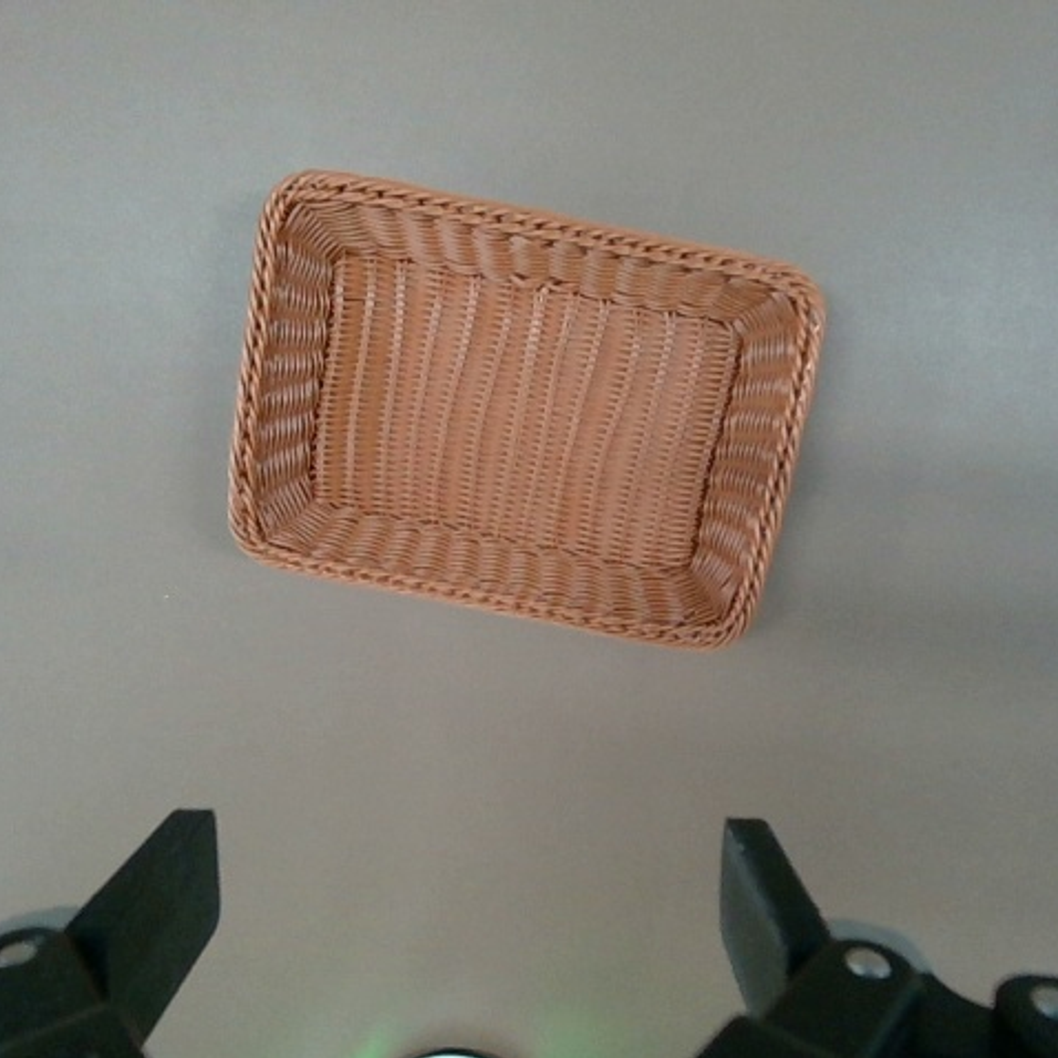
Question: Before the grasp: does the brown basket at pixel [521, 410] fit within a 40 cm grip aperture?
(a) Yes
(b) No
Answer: (a)

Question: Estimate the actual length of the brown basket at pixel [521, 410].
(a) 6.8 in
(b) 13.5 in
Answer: (b)

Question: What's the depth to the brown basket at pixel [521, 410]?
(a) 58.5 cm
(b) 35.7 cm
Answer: (a)

